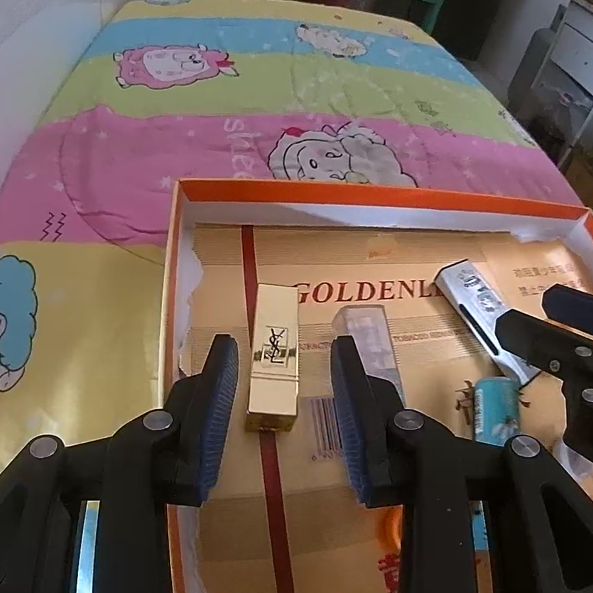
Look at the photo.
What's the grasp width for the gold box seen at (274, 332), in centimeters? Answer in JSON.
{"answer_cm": 1.7}
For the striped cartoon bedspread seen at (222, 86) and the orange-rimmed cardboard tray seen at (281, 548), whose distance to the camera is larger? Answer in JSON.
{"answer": "striped cartoon bedspread"}
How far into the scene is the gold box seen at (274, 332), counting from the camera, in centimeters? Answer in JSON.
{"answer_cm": 14.9}
